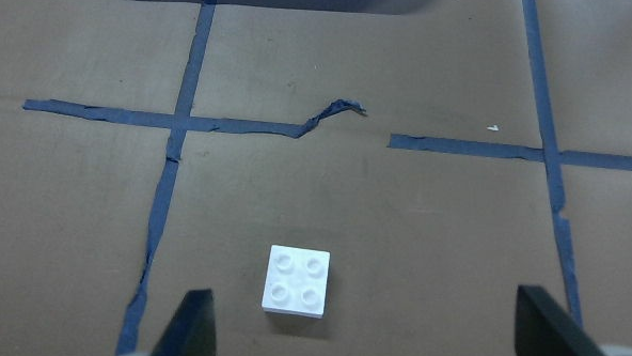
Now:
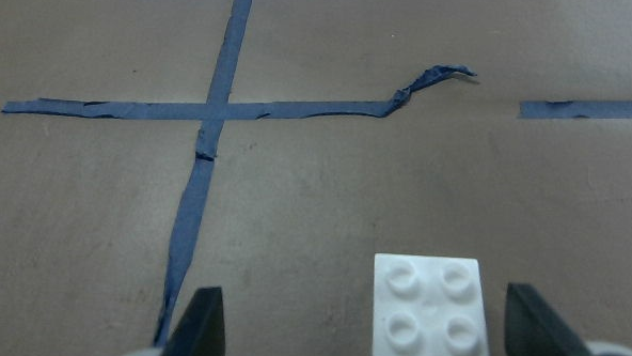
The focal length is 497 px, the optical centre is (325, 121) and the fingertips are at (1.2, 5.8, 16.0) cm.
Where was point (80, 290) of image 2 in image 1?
[92, 248]
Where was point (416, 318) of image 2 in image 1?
[288, 285]
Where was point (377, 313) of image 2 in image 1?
[268, 280]
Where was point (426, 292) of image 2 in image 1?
[296, 270]
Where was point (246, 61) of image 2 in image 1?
[204, 79]
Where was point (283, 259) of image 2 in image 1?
[220, 236]
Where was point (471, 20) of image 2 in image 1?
[374, 59]
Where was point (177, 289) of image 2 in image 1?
[154, 251]
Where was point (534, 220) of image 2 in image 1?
[378, 223]
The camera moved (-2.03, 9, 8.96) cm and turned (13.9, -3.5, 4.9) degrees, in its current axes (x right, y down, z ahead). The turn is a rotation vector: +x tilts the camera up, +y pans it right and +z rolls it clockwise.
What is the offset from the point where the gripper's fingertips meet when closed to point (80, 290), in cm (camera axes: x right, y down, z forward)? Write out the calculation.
Match in image 1: (92, 248)
Lens distortion: small
With the camera's turn undone = (92, 248) rotated by (-13.9, 3.5, -4.9) degrees = (124, 403)
Parallax in y = 403 - 290 = 113 px
Pixels from centre = 403 - 121 = 282 px
Depth = (focal length · move down - pixels from centre · move ahead) / parallax = (497 · 9 - 282 · 8.96) / 113 = (4473 - 2526.72) / 113 = 1946.28 / 113 = 17.2 cm
Right of the camera = (x - centre x) · depth / focal length = (80 - 325) · 17.2 / 497 = -8.5 cm
Down from the camera = (y - centre y) · depth / focal length = (290 - 121) · 17.2 / 497 = 5.8 cm
Offset = (right, down, depth) - fingertips = (-8.5, 5.8, 17.2) - (1.2, 5.8, 16.0) = (-9.7, 0.0, 1.2) cm
Is that point where the fingertips would close? no
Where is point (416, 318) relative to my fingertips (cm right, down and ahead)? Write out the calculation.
Match in image 1: (288, 285)
Lens distortion: small
With the camera's turn undone = (288, 285) rotated by (-13.9, 3.5, -4.9) degrees = (337, 435)
Parallax in y = 435 - 318 = 117 px
Pixels from centre = 435 - 121 = 314 px
Depth = (focal length · move down - pixels from centre · move ahead) / parallax = (497 · 9 - 314 · 8.96) / 117 = (4473 - 2813.44) / 117 = 1659.56 / 117 = 14.2 cm
Right of the camera = (x - centre x) · depth / focal length = (416 - 325) · 14.2 / 497 = 2.6 cm
Down from the camera = (y - centre y) · depth / focal length = (318 - 121) · 14.2 / 497 = 5.6 cm
Offset = (right, down, depth) - fingertips = (2.6, 5.6, 14.2) - (1.2, 5.8, 16.0) = (1.4, -0.2, -1.8) cm
Is that point where the fingertips would close? yes
